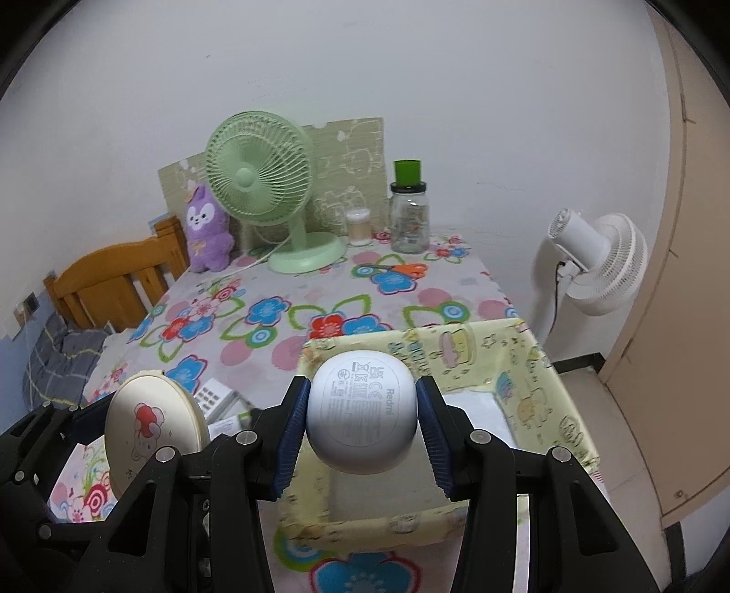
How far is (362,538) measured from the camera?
0.107 meters

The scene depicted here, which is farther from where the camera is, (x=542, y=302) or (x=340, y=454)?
(x=542, y=302)

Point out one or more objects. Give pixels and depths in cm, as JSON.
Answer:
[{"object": "white fan", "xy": [598, 260], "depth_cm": 49.3}, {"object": "open yellow fabric box", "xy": [539, 392], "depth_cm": 18.4}, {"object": "white oval earbud case", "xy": [362, 411], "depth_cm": 10.0}]

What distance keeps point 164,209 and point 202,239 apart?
220 mm

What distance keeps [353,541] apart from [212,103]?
2.576 ft

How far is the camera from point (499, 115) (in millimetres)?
486

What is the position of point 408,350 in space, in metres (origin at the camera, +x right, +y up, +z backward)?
(0.039, -0.032, -0.235)

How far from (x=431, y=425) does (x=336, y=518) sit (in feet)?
0.551

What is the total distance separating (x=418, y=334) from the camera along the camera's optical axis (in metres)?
0.230

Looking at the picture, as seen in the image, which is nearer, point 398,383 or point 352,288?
point 398,383

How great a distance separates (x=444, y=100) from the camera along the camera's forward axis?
47.9 centimetres

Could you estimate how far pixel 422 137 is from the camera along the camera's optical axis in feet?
1.767

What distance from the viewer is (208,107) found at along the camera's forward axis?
18.11 inches

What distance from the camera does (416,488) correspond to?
0.651 ft

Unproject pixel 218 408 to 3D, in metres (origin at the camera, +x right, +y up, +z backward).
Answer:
(-0.165, -0.109, -0.277)

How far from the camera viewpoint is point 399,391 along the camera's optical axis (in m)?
0.105

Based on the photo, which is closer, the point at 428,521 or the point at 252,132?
the point at 428,521

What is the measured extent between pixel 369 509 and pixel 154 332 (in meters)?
0.492
